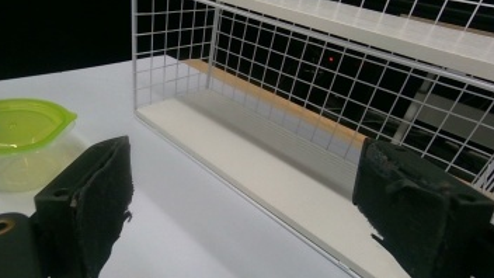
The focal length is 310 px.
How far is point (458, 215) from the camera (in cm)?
6.2
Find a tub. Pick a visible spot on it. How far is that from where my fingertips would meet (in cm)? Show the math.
Where the fingertips would meet: at (236, 159), depth: about 11.2 cm
Tub: at (6, 138), depth: about 29.1 cm
Forward = object depth - fingertip depth = 29.1 - 11.2 = 17.9 cm
Right of the fingertips: about -20.7 cm
Down from the fingertips: about -1.0 cm
Straight-line distance = sqrt(forward^2 + right^2 + down^2) = sqrt(17.9^2 + (-20.7)^2 + (-1.0)^2) = 27.4 cm
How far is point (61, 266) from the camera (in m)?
0.066
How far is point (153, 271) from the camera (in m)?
0.254
